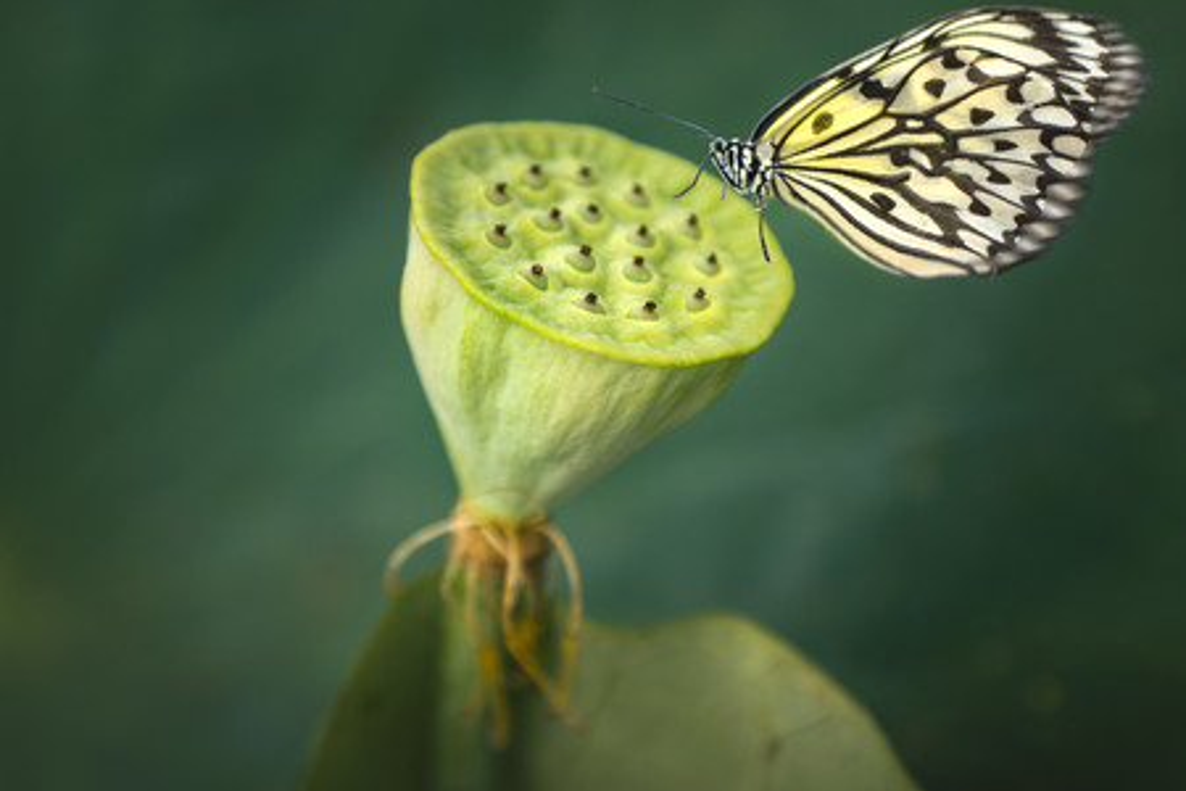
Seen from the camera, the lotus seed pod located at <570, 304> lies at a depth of 29.3 centimeters.
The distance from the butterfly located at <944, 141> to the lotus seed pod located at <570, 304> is 8.1 centimeters.
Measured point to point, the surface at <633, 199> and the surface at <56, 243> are 18.9 centimeters apart.
